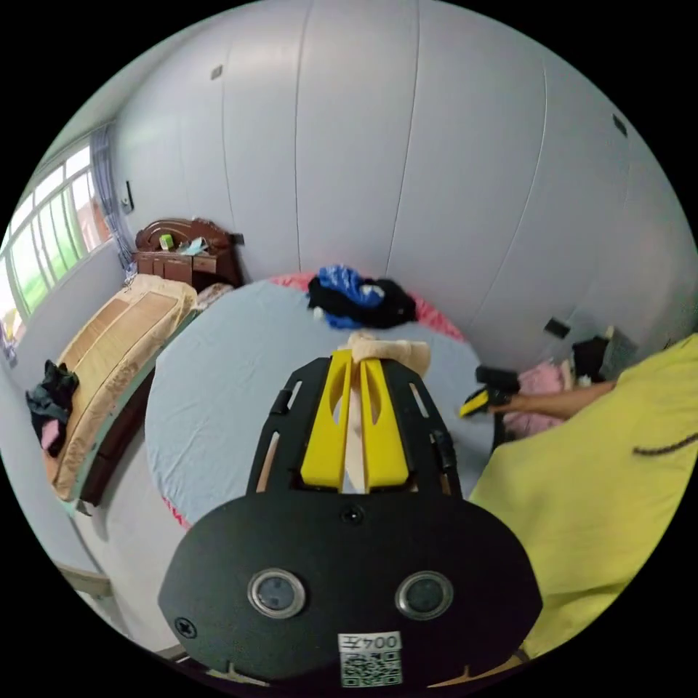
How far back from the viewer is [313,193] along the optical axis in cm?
102.8

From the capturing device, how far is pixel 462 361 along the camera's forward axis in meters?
0.824

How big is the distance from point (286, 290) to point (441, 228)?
0.930m

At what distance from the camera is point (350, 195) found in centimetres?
98.7

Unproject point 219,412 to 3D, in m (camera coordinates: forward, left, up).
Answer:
(0.602, 0.458, -0.191)

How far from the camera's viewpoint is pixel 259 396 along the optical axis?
0.658 meters

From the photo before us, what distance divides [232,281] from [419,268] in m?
1.624

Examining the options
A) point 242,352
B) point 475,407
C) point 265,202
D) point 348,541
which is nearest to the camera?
point 348,541

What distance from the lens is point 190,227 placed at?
135.0cm

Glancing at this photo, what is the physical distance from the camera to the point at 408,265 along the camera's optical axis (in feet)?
3.894

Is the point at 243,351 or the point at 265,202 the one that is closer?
the point at 243,351

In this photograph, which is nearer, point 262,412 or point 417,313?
point 262,412

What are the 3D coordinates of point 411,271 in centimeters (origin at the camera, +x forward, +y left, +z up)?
(120.8, -36.8, 53.8)

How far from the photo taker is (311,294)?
3.140 ft

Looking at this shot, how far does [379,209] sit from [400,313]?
637 millimetres

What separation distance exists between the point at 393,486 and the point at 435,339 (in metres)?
0.927

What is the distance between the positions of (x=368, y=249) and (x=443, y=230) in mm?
475

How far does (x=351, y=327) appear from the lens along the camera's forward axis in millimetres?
876

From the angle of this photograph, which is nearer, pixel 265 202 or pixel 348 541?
pixel 348 541

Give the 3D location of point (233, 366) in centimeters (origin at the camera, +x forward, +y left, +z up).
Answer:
(72.6, 47.4, -3.9)

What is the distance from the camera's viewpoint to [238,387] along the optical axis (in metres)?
0.670

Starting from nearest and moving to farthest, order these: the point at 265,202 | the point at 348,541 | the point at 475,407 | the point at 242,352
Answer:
the point at 348,541 < the point at 475,407 < the point at 242,352 < the point at 265,202

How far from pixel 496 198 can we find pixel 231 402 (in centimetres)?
150.2
